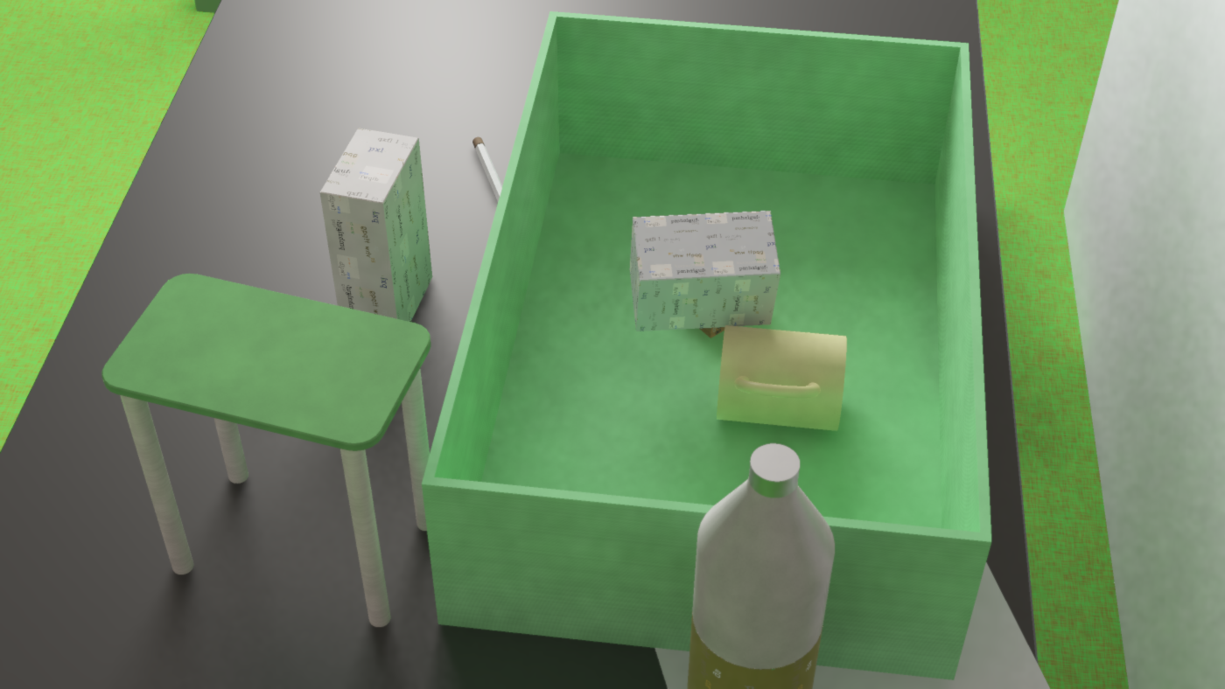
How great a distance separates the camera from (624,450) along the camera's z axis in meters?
1.412

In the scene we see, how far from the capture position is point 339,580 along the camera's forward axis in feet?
4.322

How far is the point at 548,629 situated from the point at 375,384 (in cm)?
25.1

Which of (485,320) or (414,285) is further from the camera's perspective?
(414,285)

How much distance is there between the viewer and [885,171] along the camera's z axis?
166.4 centimetres

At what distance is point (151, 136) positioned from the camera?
3.214 meters

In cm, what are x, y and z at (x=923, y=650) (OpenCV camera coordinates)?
(23.3, 23.0, 123.2)

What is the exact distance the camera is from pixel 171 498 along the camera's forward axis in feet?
4.135

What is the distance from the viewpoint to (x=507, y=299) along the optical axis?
4.727 ft

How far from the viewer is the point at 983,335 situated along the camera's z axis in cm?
151.9

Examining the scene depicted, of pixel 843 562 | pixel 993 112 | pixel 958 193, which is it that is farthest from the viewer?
pixel 993 112

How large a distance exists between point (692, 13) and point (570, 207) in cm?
37.3

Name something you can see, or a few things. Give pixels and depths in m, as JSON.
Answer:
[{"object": "bottle", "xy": [760, 582], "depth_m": 1.019}, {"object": "mug", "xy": [781, 378], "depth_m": 1.377}]

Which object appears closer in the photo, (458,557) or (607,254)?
(458,557)

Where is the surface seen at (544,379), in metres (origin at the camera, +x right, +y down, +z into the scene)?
(-0.061, 0.032, 1.471)

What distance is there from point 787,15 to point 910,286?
0.466 metres

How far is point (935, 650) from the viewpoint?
123.0 centimetres

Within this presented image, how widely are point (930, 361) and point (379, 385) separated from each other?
0.558m
